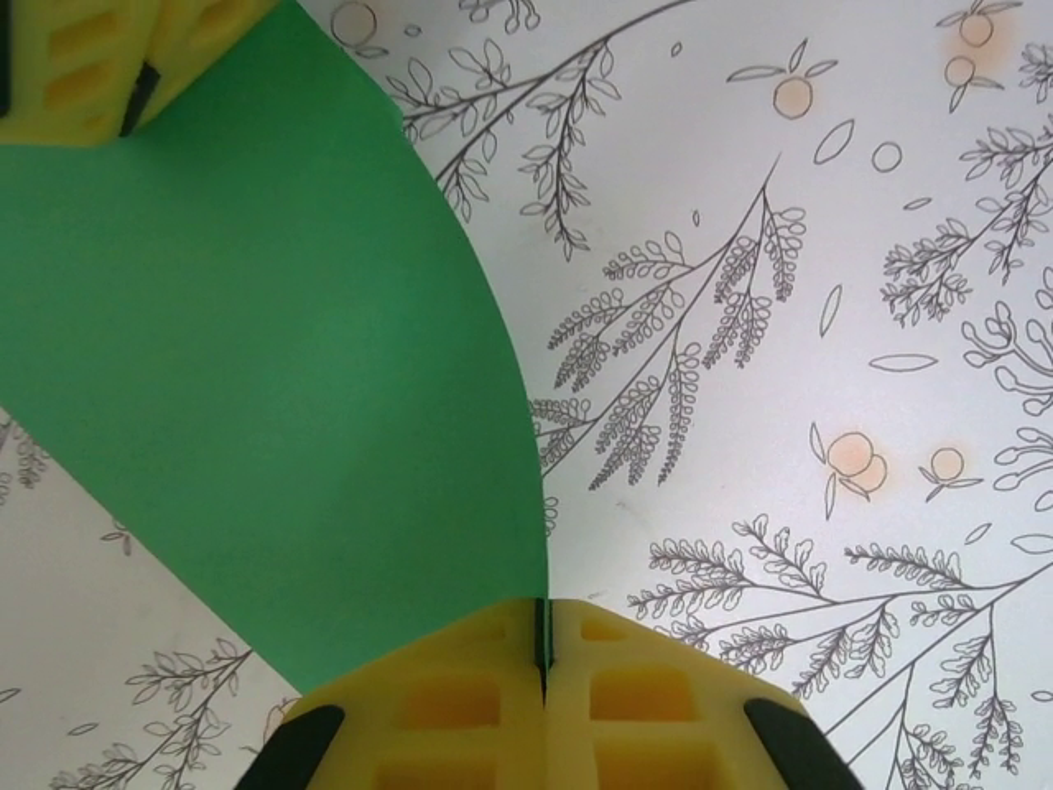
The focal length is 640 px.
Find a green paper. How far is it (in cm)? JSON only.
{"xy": [254, 336], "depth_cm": 12.1}
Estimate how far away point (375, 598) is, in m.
0.125
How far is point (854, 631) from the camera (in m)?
0.132
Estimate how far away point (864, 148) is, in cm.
13.0
